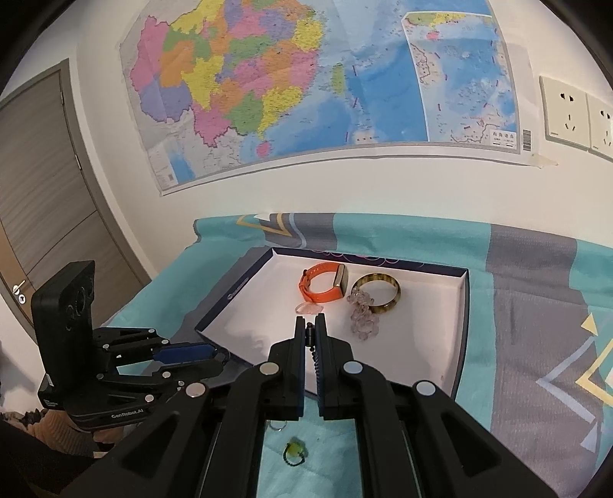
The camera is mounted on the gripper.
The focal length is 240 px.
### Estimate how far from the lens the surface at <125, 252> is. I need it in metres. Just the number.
1.120

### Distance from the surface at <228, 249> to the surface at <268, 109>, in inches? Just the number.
12.1

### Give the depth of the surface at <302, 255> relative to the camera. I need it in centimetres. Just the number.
36.0

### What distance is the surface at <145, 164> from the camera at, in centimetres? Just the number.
61.5

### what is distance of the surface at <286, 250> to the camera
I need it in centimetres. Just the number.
37.3

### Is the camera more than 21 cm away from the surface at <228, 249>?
Yes.

